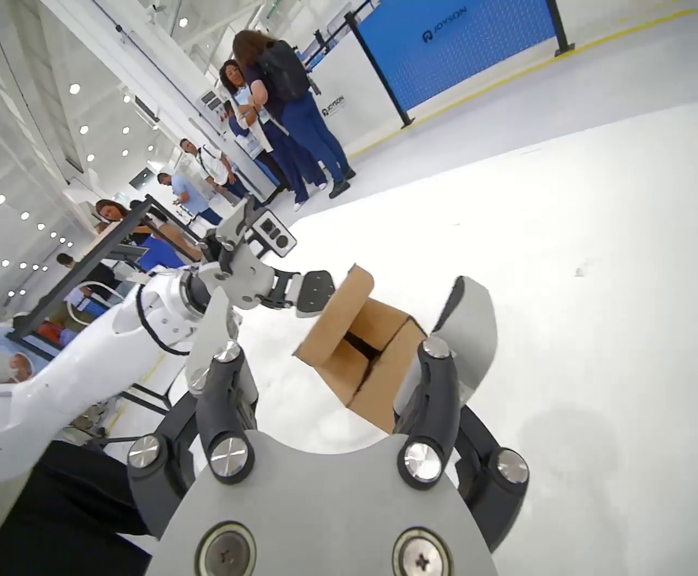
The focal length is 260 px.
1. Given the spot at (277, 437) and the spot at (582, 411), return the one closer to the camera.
The spot at (582, 411)
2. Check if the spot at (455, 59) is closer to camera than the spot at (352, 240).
No
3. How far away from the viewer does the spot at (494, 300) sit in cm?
25 centimeters
